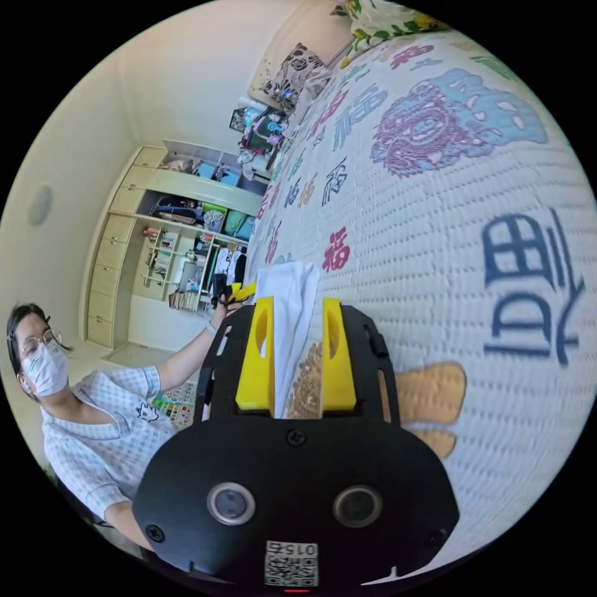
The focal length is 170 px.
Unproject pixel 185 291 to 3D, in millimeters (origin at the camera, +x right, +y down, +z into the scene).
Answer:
(-1629, -180, 2240)

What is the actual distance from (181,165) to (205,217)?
1059mm

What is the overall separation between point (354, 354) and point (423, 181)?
5.04 inches

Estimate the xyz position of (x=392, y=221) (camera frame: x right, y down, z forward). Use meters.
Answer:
(0.072, -0.063, 0.112)

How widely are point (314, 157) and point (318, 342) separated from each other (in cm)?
37.3

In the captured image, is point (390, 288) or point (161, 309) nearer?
point (390, 288)

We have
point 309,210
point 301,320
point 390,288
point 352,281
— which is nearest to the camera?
point 390,288

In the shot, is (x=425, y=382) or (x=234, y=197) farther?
(x=234, y=197)

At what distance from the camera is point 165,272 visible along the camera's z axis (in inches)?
91.17

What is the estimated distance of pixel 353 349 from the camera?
0.079 m

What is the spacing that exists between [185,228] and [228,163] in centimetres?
118.7

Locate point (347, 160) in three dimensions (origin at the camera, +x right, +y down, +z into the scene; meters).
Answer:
(0.067, -0.189, 0.177)

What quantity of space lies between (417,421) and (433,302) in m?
0.066

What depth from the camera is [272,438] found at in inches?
1.72

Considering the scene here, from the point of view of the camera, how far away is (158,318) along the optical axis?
7.703 ft

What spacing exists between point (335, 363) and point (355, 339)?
0.061 ft

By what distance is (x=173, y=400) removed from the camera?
1461 millimetres

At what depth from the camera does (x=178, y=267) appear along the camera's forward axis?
2434mm

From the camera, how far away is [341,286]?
158mm

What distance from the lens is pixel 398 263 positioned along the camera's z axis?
0.104 metres

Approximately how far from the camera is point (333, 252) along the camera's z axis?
0.178m

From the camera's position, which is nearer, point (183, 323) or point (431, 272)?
point (431, 272)

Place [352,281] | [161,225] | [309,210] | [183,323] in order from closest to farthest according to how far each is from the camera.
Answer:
[352,281] → [309,210] → [161,225] → [183,323]
